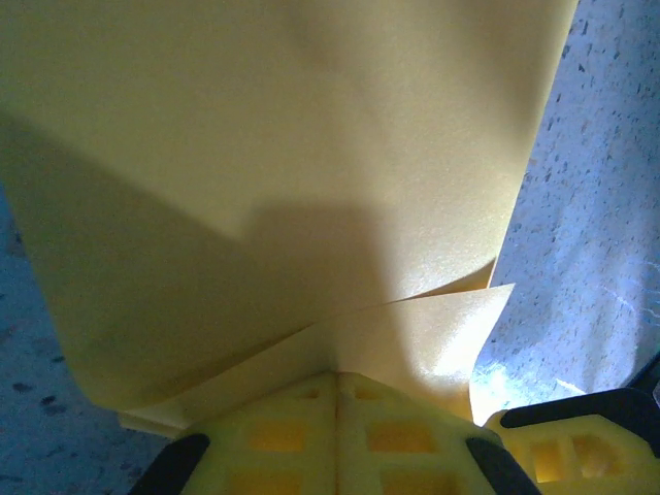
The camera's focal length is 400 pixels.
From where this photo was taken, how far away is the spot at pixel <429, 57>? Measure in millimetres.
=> roughly 76 millimetres
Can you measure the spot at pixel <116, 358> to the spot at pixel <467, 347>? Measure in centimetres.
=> roughly 9.7 centimetres
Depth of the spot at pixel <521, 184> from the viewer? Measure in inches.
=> roughly 4.4 inches
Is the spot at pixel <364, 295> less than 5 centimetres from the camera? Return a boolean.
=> false
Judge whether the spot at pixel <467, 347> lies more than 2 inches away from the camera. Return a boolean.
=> true
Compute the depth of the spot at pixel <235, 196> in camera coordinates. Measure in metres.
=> roughly 0.063 metres
